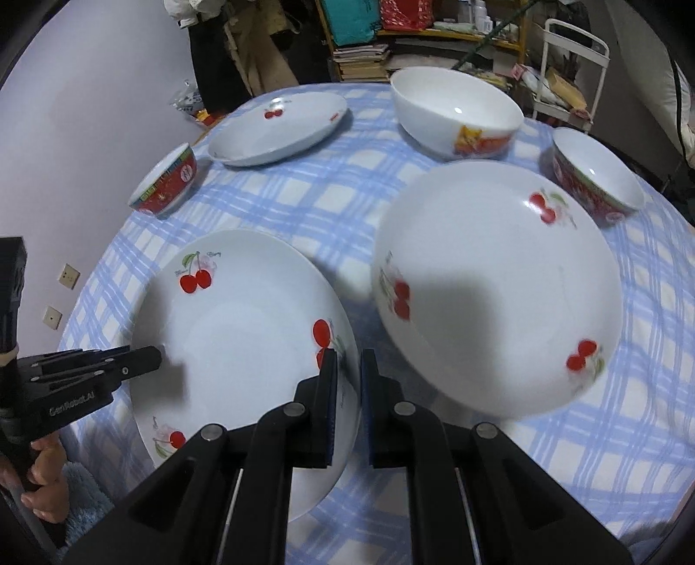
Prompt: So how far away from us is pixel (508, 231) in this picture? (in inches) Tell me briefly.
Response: Pixel (508, 231) is at a depth of 7.0 in.

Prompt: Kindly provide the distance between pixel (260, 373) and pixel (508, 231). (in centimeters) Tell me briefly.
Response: The actual distance between pixel (260, 373) and pixel (508, 231) is close to 20.4 cm.

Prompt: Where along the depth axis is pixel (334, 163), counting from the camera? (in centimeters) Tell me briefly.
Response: The distance between the lens and pixel (334, 163) is 24.0 cm.

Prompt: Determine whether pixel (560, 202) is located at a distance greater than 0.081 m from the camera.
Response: yes

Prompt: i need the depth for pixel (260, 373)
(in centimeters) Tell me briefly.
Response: The depth of pixel (260, 373) is 15.4 cm.

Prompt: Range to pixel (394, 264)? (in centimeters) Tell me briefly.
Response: Pixel (394, 264) has a depth from the camera of 17.0 cm.

